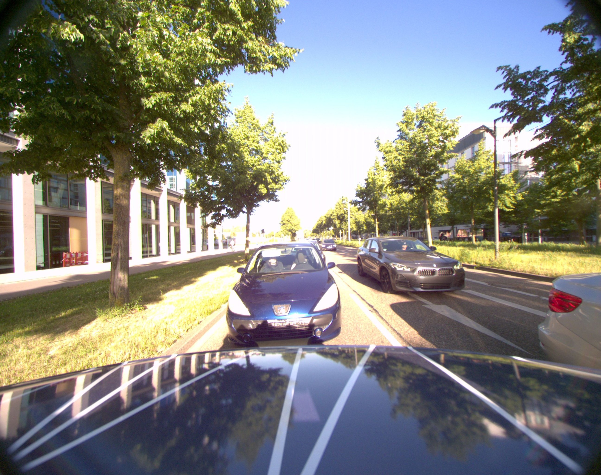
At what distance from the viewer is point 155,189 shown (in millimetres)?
7039

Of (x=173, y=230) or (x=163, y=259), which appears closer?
(x=163, y=259)

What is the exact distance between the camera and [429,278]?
16.1 feet

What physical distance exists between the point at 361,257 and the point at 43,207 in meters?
21.6

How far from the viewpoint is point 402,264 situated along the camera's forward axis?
5.39 metres

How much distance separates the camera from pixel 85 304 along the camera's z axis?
5809mm

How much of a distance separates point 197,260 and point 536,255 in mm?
24102

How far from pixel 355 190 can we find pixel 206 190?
16501 millimetres

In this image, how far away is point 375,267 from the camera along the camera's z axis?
6.24 meters

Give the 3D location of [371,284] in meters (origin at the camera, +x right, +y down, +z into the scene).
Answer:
(2.41, 1.55, 7.32)

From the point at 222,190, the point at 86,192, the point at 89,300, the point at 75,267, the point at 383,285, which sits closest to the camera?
the point at 383,285

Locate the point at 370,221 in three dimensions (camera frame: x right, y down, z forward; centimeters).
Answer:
(2044, -549, 6290)

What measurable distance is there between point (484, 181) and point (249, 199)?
24426 millimetres

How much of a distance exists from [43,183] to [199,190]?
7.31m

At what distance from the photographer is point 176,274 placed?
33.2 ft

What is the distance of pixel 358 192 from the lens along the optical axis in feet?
79.9

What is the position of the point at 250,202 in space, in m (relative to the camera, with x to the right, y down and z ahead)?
(-3.39, -2.45, 13.99)

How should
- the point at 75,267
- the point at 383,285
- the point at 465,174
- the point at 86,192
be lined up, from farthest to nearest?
the point at 465,174 > the point at 86,192 > the point at 75,267 > the point at 383,285

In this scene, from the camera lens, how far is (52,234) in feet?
45.7

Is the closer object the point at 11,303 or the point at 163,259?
the point at 11,303

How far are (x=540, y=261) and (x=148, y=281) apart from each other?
15978 millimetres

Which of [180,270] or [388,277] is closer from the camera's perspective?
[388,277]

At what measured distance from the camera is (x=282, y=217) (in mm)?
53165
